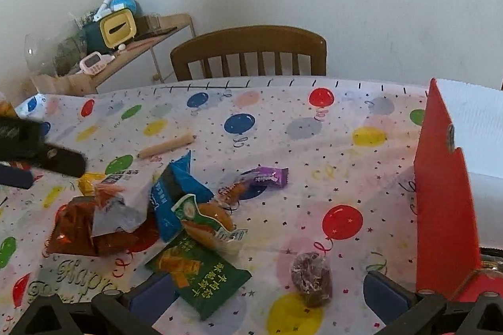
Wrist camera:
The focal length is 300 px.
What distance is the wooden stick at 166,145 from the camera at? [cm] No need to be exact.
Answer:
The camera is 38 cm from the wooden stick at 166,145.
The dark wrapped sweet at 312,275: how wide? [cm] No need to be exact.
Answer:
Somewhere near 3 cm.
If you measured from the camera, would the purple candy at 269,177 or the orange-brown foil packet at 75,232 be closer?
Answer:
It's the orange-brown foil packet.
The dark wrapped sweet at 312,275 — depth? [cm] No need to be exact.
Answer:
About 20 cm.
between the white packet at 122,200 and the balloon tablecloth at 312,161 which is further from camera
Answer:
The balloon tablecloth, by depth.
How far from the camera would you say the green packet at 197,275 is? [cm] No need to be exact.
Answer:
I'd say 23 cm.
